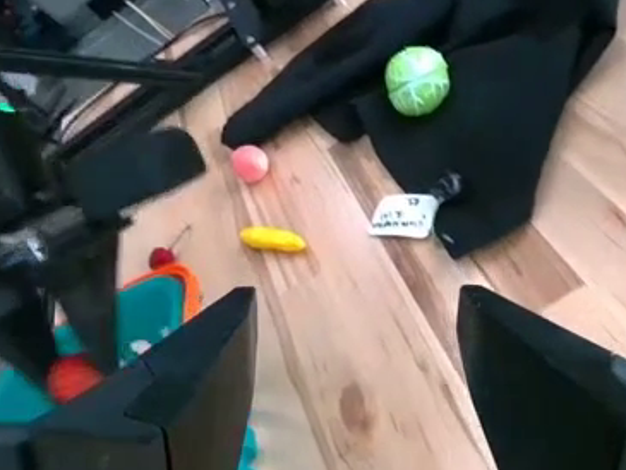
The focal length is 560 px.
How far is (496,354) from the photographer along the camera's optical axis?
0.088 m

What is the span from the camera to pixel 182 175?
0.237m

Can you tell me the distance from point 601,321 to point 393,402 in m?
0.124

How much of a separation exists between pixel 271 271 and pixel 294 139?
0.143 meters

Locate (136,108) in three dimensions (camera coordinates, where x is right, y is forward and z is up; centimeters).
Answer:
(-21.9, 68.3, 15.7)

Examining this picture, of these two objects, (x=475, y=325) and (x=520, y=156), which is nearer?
(x=475, y=325)

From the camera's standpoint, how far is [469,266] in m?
0.357

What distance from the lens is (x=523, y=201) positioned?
1.152 feet

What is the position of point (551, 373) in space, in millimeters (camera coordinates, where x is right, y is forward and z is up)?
(31, 72, -18)

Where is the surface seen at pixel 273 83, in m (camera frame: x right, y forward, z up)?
(-0.040, 0.564, 0.155)

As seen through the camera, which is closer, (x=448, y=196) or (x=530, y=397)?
(x=530, y=397)

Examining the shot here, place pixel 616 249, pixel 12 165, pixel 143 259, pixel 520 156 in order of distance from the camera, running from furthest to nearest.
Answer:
pixel 143 259, pixel 520 156, pixel 616 249, pixel 12 165

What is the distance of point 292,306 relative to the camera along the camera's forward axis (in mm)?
410

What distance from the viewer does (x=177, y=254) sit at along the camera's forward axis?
509 millimetres

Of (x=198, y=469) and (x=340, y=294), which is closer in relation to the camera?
(x=198, y=469)

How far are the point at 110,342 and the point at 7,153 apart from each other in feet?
0.323

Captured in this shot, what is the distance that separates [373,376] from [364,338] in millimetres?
27

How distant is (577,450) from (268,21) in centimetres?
62.8

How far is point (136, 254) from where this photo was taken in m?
0.541

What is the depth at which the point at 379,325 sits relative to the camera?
0.365 m

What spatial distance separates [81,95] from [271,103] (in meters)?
0.460

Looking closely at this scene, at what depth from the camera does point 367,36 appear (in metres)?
0.508

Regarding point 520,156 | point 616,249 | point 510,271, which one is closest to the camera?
point 616,249
